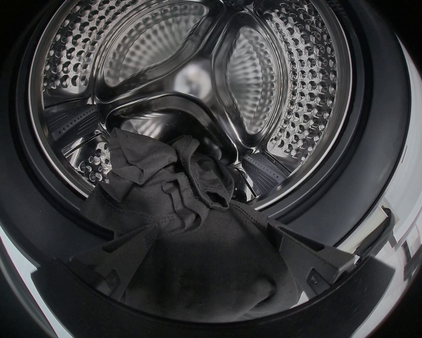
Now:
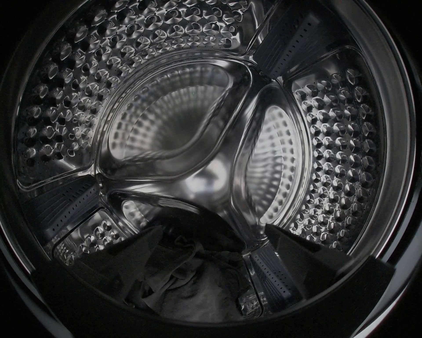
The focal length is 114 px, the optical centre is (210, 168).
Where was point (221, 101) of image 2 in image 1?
[199, 24]
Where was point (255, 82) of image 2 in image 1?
[228, 10]
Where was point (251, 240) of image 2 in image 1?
[241, 148]
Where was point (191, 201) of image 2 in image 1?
[180, 98]
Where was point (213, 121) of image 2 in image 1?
[193, 36]
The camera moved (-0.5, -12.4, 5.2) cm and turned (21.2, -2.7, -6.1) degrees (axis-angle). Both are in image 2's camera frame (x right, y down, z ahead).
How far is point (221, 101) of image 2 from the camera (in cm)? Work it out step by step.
Match in image 1: (199, 24)
Lens distortion: too large to triangulate
Depth ≈ 19.2 cm
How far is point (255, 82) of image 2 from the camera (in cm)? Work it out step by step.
Match in image 1: (228, 10)
Lens distortion: too large to triangulate
Depth ≈ 18.7 cm
